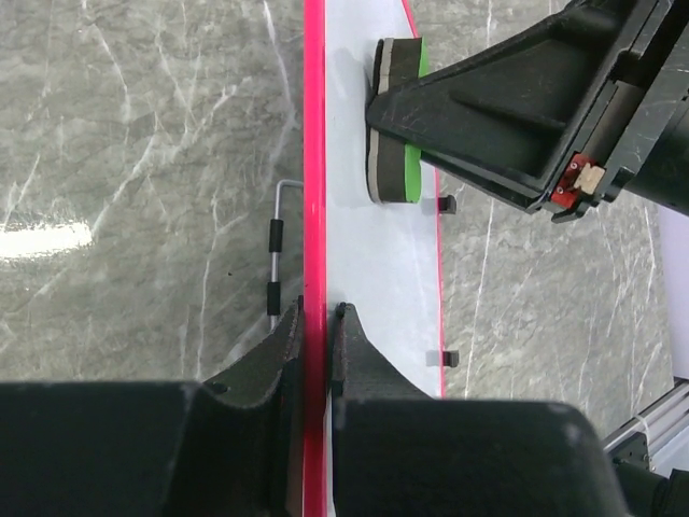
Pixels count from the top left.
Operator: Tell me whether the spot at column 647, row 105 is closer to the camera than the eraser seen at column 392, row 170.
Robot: yes
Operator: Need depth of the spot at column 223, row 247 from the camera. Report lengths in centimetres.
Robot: It's 31.6 centimetres away.
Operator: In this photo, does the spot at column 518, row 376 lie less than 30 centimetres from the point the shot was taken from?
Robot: no
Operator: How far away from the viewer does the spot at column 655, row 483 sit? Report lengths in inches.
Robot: The spot at column 655, row 483 sits about 20.8 inches away.
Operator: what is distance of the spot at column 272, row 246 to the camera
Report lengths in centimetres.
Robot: 33.4 centimetres, roughly.
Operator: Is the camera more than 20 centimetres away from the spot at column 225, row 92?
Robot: yes
